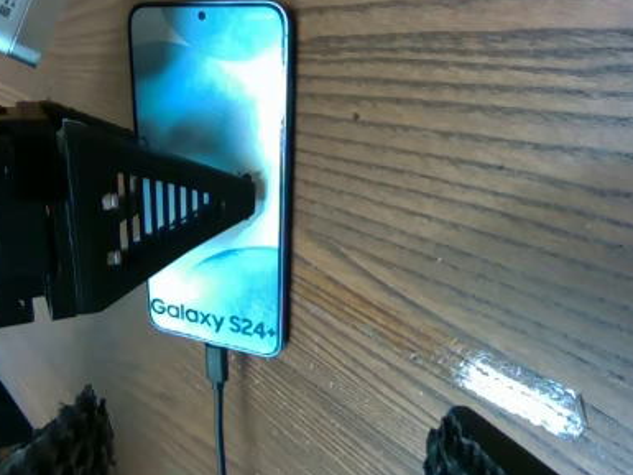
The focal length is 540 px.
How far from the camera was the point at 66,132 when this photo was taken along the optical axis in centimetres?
16.4

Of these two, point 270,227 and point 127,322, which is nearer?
point 270,227

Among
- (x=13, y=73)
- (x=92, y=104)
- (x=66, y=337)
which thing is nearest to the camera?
(x=92, y=104)

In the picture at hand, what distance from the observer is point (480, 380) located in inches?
7.53

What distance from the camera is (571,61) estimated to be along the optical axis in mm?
148

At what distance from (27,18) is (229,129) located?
87mm

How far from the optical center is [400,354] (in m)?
0.21

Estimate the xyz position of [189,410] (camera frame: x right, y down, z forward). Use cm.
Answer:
(-8.2, 11.2, 34.1)

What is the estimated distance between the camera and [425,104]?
0.18 metres

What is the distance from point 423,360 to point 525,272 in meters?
0.06

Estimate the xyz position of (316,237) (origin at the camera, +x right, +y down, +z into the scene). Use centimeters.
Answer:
(0.0, 0.0, 22.9)

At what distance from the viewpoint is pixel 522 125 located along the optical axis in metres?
0.16

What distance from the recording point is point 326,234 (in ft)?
0.74

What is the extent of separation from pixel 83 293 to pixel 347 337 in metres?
0.11

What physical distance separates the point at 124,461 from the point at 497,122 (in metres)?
0.42

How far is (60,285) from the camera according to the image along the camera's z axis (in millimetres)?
177

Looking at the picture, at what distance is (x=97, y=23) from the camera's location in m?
0.31

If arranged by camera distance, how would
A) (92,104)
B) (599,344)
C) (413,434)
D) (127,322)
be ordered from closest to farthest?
1. (599,344)
2. (413,434)
3. (92,104)
4. (127,322)

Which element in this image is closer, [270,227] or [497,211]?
[497,211]

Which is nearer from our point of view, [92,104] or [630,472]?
[630,472]

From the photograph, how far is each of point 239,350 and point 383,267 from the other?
98 millimetres

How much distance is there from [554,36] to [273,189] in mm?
120

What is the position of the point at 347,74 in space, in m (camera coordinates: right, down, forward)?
(0.011, -0.060, 0.199)
